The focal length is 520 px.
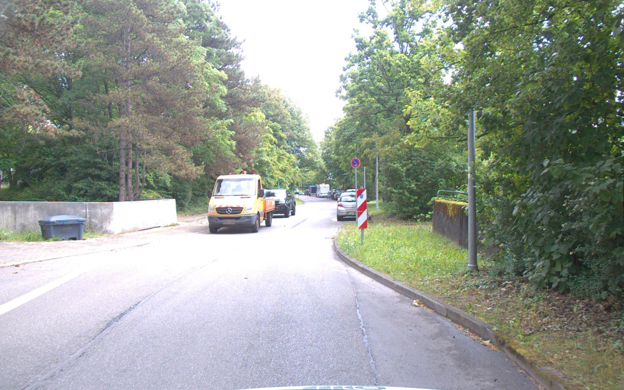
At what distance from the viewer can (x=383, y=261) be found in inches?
431

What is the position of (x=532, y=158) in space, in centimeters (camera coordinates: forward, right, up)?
(719, 295, 43)

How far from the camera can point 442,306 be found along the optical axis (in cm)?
678

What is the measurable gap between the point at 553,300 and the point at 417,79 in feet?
68.2

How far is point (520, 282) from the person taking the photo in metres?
7.52

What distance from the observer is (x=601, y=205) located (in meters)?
5.74

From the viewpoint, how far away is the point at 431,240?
45.4ft

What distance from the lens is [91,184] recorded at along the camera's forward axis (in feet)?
90.6

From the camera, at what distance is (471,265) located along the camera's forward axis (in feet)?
29.8

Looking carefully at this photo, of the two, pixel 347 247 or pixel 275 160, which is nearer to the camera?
pixel 347 247

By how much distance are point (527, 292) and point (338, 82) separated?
2078cm

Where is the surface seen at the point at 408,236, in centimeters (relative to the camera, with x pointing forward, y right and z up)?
(1430, 249, -116)

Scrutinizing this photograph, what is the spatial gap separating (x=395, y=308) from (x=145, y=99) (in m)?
18.3

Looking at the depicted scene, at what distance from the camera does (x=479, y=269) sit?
345 inches

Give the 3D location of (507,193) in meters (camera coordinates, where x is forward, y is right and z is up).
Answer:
(8.73, 3.17, -0.03)

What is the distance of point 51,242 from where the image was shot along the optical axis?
15.0 meters

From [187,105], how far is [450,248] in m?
15.5

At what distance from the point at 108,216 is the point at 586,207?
14857mm

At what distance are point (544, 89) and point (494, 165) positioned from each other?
8.51 ft

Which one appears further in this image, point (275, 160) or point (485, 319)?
point (275, 160)

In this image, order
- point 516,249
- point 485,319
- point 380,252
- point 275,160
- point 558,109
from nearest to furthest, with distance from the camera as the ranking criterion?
point 485,319
point 558,109
point 516,249
point 380,252
point 275,160

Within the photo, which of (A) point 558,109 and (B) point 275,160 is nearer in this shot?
(A) point 558,109

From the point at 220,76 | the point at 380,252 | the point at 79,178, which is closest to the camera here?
the point at 380,252
